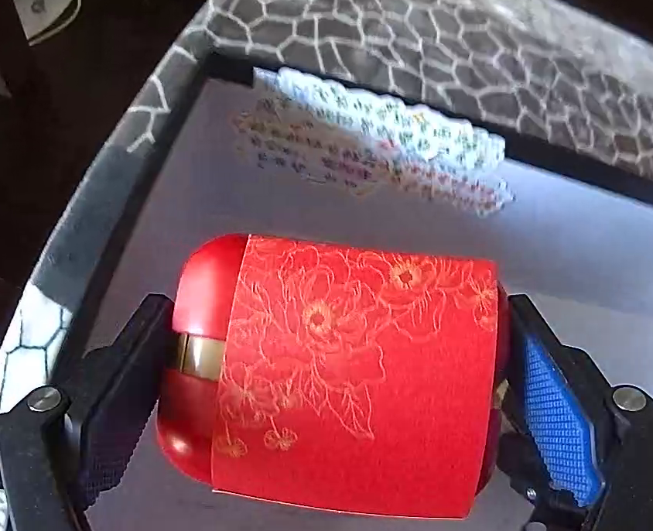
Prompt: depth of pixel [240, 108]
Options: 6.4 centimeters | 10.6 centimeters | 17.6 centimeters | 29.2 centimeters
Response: 17.6 centimeters

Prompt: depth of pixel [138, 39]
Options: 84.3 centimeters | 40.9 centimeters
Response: 84.3 centimeters

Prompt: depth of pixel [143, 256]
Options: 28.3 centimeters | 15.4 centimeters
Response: 15.4 centimeters

